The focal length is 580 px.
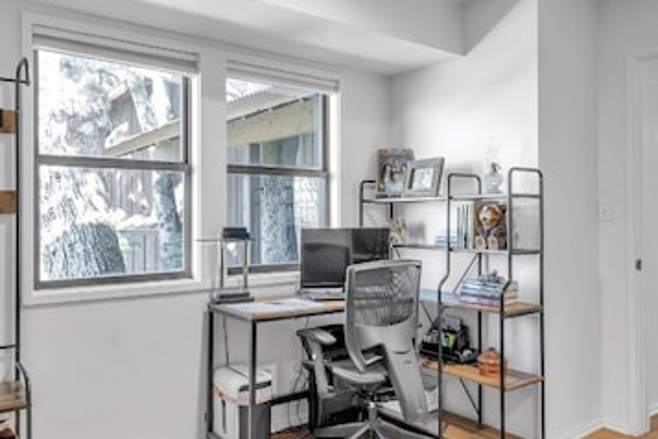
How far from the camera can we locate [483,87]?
348cm

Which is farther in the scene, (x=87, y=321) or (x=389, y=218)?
(x=389, y=218)

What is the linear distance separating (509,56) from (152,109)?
80.0 inches

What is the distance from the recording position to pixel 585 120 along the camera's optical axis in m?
3.48

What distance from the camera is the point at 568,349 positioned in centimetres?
337

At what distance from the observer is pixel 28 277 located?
104 inches

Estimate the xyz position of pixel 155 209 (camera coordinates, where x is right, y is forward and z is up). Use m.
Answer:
(-0.96, 3.19, 0.06)

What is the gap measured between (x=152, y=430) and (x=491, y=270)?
6.78ft

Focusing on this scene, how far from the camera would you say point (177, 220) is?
327 cm

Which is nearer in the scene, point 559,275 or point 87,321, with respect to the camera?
point 87,321

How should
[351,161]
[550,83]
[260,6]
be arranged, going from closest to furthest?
1. [260,6]
2. [550,83]
3. [351,161]

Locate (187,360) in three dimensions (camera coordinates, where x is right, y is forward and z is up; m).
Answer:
(-0.77, 3.15, -0.76)

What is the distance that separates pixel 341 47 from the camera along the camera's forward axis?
340 cm

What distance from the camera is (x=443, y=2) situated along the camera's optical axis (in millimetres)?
3500

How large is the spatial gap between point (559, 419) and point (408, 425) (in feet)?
2.82

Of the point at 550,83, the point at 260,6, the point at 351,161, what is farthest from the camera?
the point at 351,161

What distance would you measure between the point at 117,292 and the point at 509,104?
2.36 meters

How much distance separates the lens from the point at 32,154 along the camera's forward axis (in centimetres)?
270

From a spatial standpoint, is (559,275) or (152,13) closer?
(152,13)

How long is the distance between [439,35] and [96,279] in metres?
2.36

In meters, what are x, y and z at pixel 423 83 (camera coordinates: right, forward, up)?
(0.62, 3.86, 0.90)

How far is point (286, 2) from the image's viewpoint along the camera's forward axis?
2766 millimetres

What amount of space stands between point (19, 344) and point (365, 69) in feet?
8.60
